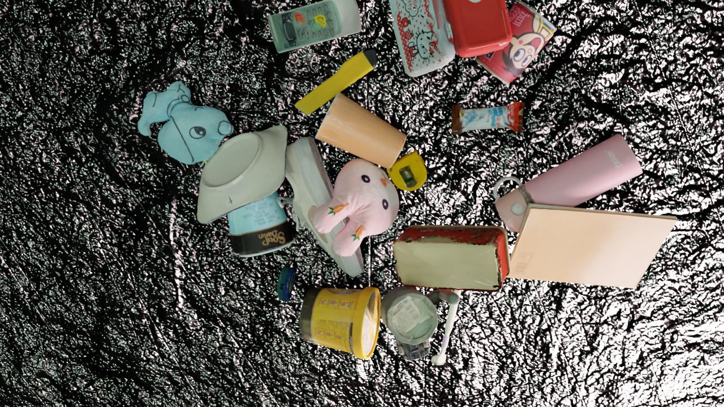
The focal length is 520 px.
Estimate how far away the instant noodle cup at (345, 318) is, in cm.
88.1
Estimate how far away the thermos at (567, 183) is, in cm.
76.4
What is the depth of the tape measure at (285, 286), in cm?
90.6
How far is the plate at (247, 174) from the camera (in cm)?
79.0
